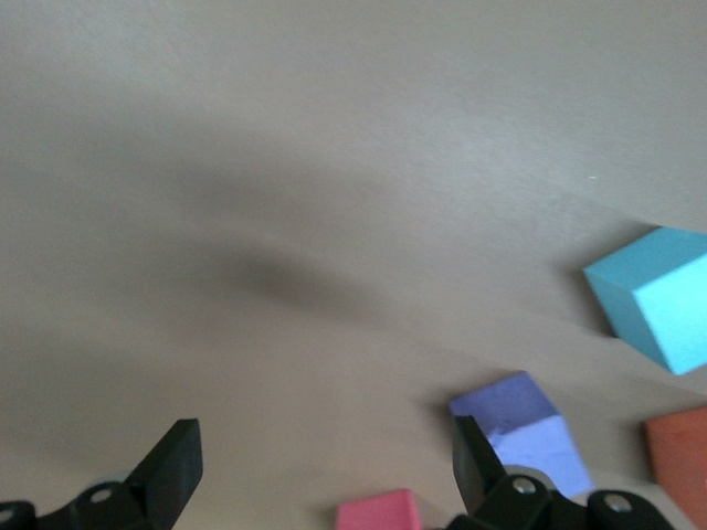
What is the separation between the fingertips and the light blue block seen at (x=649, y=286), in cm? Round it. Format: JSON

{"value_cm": 20}

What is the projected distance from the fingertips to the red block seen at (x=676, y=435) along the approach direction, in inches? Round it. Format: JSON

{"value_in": 5}

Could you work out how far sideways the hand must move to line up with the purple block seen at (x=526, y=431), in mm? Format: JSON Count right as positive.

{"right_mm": 116}

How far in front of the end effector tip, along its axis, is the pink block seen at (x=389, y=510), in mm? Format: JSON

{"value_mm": 143}

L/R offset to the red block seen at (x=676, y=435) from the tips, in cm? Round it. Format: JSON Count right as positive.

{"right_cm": 23}

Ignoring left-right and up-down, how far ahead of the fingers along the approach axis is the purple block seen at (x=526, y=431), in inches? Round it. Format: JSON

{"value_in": 3}

